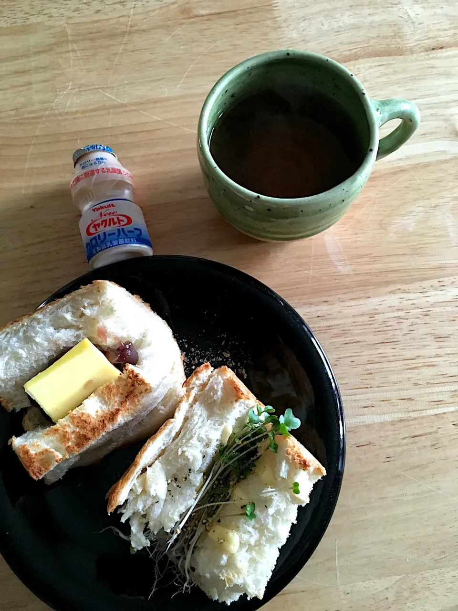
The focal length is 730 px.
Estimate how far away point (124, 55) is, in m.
0.48
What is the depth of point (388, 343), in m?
0.44
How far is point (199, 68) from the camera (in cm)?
47.8
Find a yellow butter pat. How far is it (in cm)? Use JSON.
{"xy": [71, 380], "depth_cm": 37.9}
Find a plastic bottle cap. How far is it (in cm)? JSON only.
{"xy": [89, 150], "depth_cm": 43.6}
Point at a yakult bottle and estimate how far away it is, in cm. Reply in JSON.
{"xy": [107, 207], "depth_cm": 42.7}
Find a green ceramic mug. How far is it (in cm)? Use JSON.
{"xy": [325, 202], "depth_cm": 36.7}
